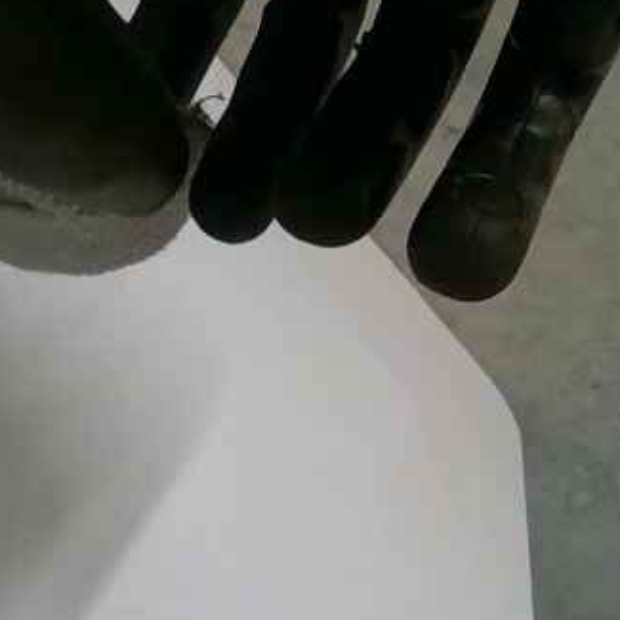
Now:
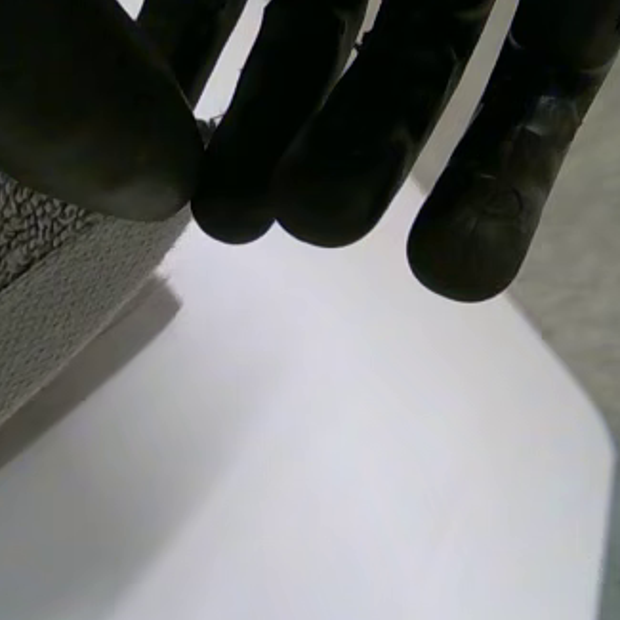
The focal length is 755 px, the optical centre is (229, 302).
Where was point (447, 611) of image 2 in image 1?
[415, 590]
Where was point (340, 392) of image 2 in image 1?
[289, 375]
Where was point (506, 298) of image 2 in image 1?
[413, 288]
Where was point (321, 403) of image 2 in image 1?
[274, 386]
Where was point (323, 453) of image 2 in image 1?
[283, 436]
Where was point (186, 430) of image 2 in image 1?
[151, 415]
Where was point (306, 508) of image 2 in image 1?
[276, 493]
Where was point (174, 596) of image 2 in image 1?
[163, 594]
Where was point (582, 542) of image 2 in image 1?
[511, 517]
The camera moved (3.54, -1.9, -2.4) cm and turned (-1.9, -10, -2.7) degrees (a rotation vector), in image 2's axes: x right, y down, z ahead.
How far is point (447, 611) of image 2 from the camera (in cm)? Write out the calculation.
Match in image 1: (415, 590)
Lens distortion: small
Without the rotation = (415, 590) rotated by (1.9, 10, 2.7) degrees = (545, 590)
Disparity in x = 545 - 447 = 98 px
Pixels from centre = 545 - 229 = 316 px
Depth = (focal length · move right - pixels from centre · move ahead) / disparity = (755 · 3.54 - 316 · (-2.4)) / 98 = (2672.7 - (-758.4)) / 98 = 3431.1 / 98 = 35.0 cm
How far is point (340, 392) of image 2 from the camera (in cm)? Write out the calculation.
Match in image 1: (289, 375)
Lens distortion: small
Without the rotation = (289, 375) rotated by (1.9, 10, 2.7) degrees = (421, 358)
Disparity in x = 421 - 340 = 81 px
Pixels from centre = 421 - 229 = 192 px
Depth = (focal length · move right - pixels from centre · move ahead) / disparity = (755 · 3.54 - 192 · (-2.4)) / 81 = (2672.7 - (-460.8)) / 81 = 3133.5 / 81 = 38.7 cm
